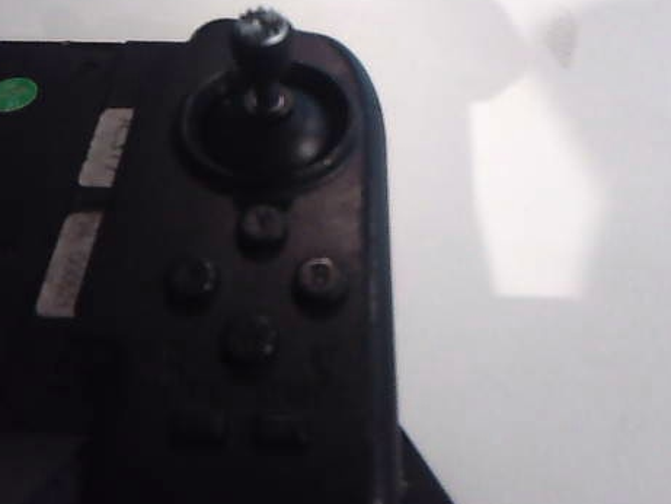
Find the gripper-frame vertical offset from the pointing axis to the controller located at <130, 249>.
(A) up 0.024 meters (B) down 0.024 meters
A
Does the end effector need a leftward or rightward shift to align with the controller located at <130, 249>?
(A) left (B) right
A
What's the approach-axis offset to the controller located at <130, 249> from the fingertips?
0.011 meters
